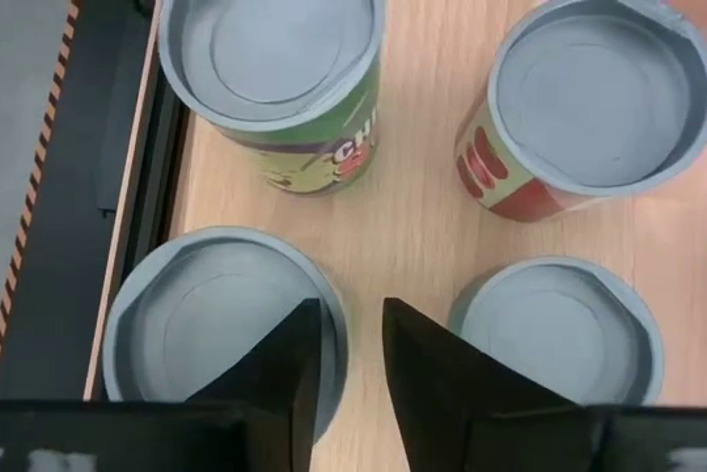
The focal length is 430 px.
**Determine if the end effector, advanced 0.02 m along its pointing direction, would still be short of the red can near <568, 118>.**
Yes.

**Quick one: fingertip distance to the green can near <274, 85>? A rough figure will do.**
0.06 m.

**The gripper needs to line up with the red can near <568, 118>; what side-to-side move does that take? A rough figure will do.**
Right 0.07 m.

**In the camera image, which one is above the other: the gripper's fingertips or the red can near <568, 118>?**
The red can near <568, 118>.

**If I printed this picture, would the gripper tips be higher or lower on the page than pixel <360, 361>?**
Higher.

